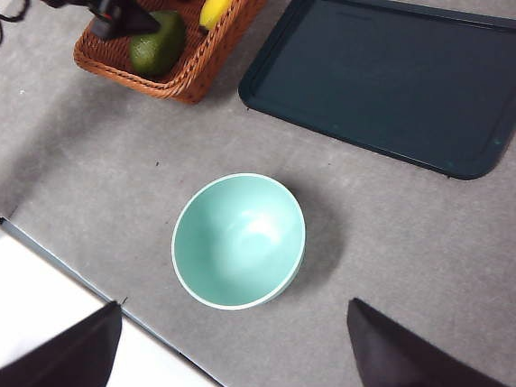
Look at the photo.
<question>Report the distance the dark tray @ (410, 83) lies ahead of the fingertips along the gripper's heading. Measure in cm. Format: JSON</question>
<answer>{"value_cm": 30.8}</answer>
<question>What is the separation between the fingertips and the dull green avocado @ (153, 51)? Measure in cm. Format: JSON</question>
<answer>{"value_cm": 41.8}</answer>
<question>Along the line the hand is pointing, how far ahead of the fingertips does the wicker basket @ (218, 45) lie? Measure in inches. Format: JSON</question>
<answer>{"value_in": 14.6}</answer>
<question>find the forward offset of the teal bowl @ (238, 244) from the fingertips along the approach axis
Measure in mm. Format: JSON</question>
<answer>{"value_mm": 254}</answer>
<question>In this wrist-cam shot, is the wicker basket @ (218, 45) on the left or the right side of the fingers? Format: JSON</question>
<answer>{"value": "left"}</answer>
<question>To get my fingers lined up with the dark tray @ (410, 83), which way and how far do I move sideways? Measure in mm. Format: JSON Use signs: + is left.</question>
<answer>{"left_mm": -169}</answer>
